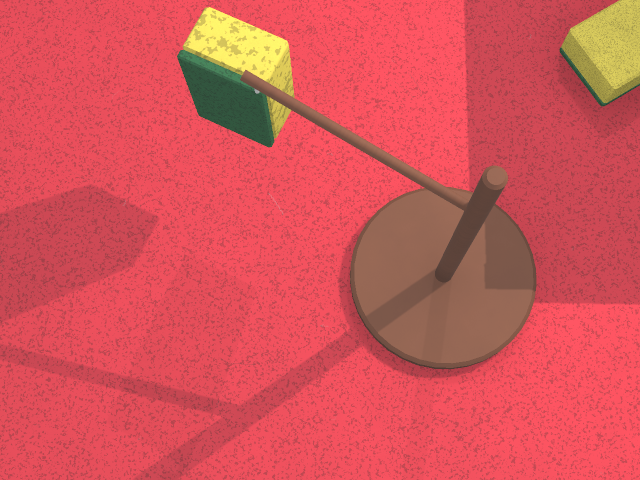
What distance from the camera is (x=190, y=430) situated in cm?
64.6

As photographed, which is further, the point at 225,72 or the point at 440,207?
the point at 440,207

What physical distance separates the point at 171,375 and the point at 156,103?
0.221 meters

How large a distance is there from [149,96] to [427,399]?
327 millimetres

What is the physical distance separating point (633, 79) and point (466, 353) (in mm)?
249

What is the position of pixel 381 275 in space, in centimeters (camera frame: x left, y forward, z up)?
(-4.6, 66.2, -2.7)

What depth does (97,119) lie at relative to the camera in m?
0.713

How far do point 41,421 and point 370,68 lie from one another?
37.5cm

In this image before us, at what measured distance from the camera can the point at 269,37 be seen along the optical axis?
511 mm

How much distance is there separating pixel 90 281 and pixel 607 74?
0.428 metres

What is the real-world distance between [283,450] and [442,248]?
0.190m

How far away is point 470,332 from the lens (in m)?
0.649

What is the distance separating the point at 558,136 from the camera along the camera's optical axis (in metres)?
0.705

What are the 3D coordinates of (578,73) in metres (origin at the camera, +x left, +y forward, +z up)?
(-0.209, 0.714, 0.135)

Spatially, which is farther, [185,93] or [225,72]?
[185,93]

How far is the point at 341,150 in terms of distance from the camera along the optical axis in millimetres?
704

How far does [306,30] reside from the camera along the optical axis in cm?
73.2

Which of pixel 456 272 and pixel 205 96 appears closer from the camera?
pixel 205 96

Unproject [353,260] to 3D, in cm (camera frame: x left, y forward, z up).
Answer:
(-2.5, 66.6, -1.5)

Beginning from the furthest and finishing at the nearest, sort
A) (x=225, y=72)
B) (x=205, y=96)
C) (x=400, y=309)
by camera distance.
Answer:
(x=400, y=309) > (x=205, y=96) > (x=225, y=72)

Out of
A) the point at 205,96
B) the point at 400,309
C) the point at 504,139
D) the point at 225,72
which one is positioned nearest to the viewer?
the point at 225,72

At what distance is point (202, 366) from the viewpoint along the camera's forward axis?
65.9 centimetres

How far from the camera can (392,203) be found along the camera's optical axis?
0.677 meters
